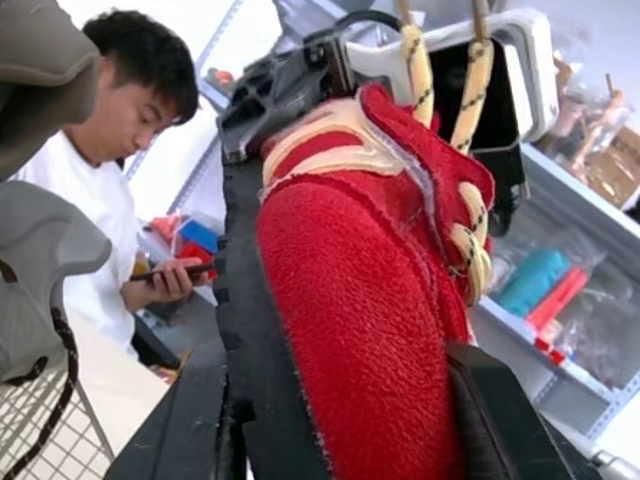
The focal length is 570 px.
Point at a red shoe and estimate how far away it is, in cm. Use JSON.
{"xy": [343, 286], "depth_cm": 7.8}
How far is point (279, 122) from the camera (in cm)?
14.1
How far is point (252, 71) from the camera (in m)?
0.169
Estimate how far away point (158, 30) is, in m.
0.922
